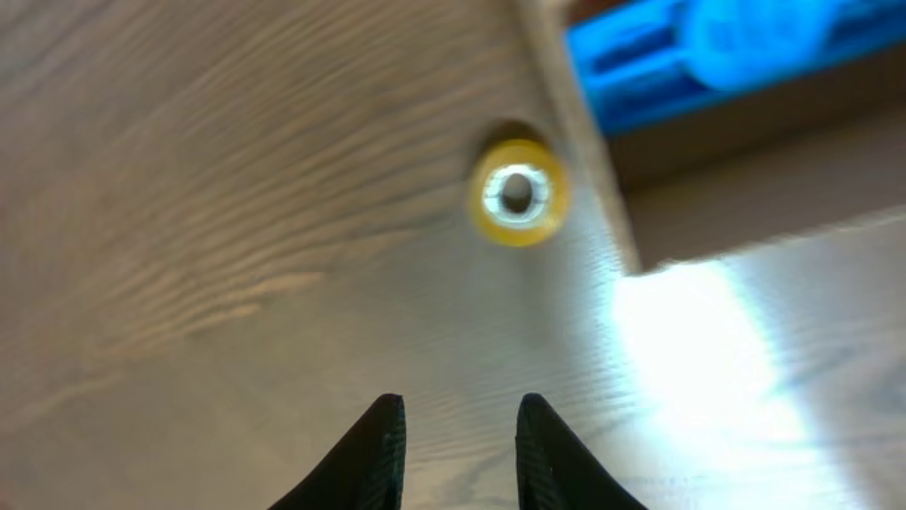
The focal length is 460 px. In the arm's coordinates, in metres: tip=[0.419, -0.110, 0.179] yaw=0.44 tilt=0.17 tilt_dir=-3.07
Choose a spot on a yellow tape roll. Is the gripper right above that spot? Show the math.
Yellow tape roll: pixel (517, 218)
Spot straight below the gripper: (505, 194)
Error right in the picture ≈ 0.007 m
Error up in the picture ≈ -0.012 m
Picture right, in the arm's axes = (cos(yaw), sin(yaw)) = (cos(0.44), sin(0.44)) = (0.905, 0.426)
Picture up, in the arm's axes = (-sin(yaw), cos(yaw)) = (-0.426, 0.905)
Move = error right · picture right + error up · picture up = 0.007 · (0.905, 0.426) + (-0.012) · (-0.426, 0.905) = (0.011, -0.008) m
Target = tip + move = (0.419, -0.110) + (0.011, -0.008) = (0.430, -0.118) m
Length of the move = √(0.011² + (-0.008)²) = 0.014 m
Lined up (within 0.02 m)? 0.014 < 0.02, so yes
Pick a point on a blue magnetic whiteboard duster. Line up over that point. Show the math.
Blue magnetic whiteboard duster: pixel (671, 55)
Spot straight below the gripper: (505, 194)
Error right in the picture ≈ 0.072 m
Error up in the picture ≈ 0.072 m
Picture right, in the arm's axes = (cos(yaw), sin(yaw)) = (cos(0.44), sin(0.44)) = (0.905, 0.426)
Picture up, in the arm's axes = (-sin(yaw), cos(yaw)) = (-0.426, 0.905)
Move = error right · picture right + error up · picture up = 0.072 · (0.905, 0.426) + 0.072 · (-0.426, 0.905) = (0.034, 0.096) m
Target = tip + move = (0.419, -0.110) + (0.034, 0.096) = (0.453, -0.014) m
Length of the move = √(0.034² + 0.096²) = 0.102 m
Lined up to begin with (within 0.02 m)? 0.102 ≥ 0.02, so no
